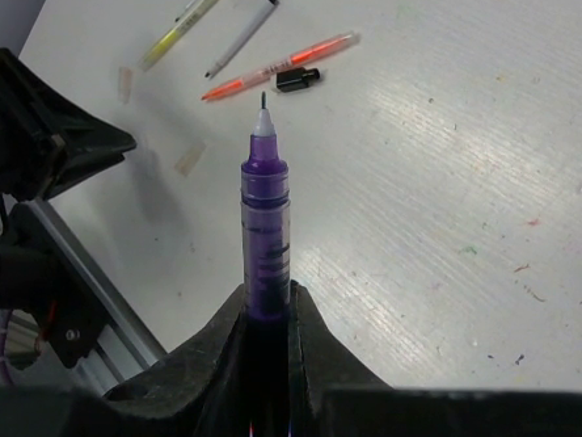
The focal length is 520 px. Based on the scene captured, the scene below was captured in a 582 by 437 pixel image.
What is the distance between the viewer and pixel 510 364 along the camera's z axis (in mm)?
294

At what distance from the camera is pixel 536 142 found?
30.4cm

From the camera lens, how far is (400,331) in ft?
1.086

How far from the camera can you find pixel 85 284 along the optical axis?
49.6cm

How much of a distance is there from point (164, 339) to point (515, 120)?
320 millimetres

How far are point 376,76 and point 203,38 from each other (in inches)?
7.12

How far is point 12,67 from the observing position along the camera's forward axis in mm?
383

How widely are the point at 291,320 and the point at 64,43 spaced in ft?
1.892

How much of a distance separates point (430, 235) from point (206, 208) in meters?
0.193

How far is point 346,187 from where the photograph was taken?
14.44 inches

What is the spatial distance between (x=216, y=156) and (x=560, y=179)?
261 millimetres

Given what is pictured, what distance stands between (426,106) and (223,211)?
0.180 metres

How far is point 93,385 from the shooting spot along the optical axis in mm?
474

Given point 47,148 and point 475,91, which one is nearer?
point 475,91

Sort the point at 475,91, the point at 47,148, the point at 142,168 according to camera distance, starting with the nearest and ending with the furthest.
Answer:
the point at 475,91
the point at 47,148
the point at 142,168

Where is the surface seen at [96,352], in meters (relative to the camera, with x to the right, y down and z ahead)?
(-0.183, 0.126, 0.479)

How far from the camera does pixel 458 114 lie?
13.07 inches

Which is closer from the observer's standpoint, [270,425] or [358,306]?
[270,425]

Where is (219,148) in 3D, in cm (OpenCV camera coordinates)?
(-6.0, -5.8, 43.5)

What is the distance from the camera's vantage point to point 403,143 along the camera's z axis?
0.349 metres

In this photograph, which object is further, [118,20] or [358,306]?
[118,20]

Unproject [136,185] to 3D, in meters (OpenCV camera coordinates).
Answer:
(-0.145, -0.031, 0.484)

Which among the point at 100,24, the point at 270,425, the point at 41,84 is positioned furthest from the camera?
the point at 100,24
